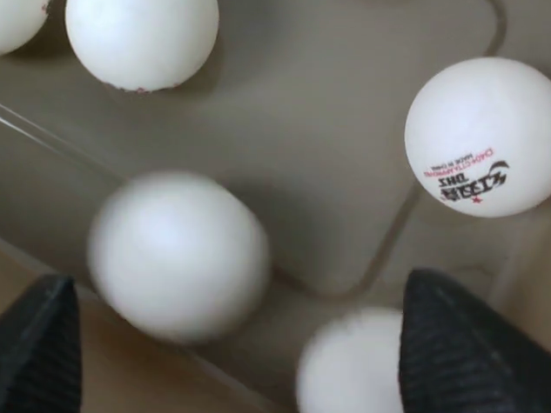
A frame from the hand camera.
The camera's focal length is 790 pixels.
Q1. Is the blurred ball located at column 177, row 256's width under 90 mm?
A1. Yes.

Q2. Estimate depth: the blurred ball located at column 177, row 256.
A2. Approx. 184 mm.

